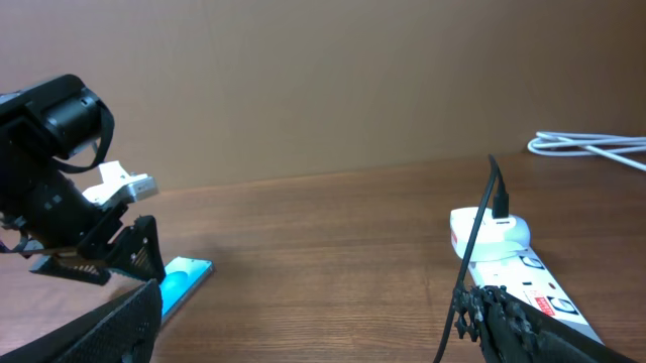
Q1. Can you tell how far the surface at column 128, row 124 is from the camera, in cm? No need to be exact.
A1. 63 cm.

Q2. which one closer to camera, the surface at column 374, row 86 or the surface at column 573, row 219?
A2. The surface at column 573, row 219.

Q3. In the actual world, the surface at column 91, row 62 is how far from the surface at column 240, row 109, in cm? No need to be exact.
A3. 28 cm.

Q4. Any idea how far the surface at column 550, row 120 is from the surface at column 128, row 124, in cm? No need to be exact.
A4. 77 cm.

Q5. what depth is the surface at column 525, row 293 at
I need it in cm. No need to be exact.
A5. 28 cm.

